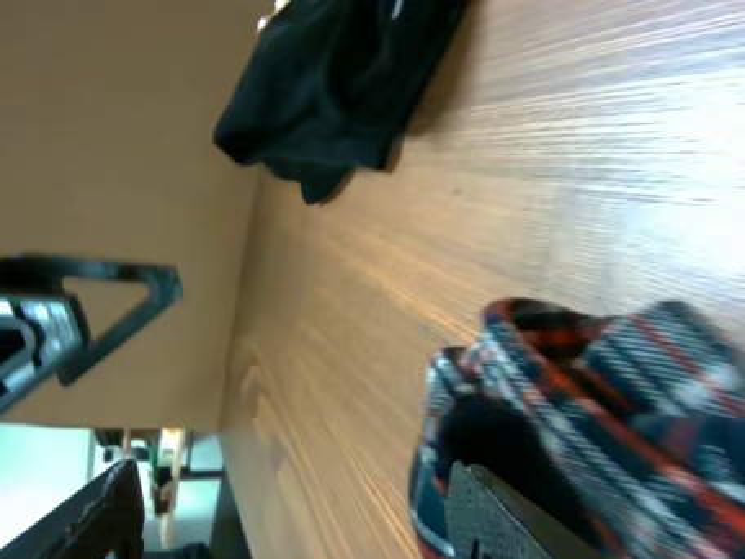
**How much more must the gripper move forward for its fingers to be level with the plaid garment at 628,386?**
3.9 cm.

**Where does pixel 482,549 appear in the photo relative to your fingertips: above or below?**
Pixel 482,549 appears below the fingertips in the photo.

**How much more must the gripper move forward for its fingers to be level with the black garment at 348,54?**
32.8 cm.

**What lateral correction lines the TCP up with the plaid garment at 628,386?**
About 8.0 cm to the right, I think.

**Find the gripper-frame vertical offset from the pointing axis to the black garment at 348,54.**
It's 6.9 cm up.

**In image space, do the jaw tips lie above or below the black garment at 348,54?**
In the image, the jaw tips are below the black garment at 348,54.

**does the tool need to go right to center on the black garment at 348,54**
yes

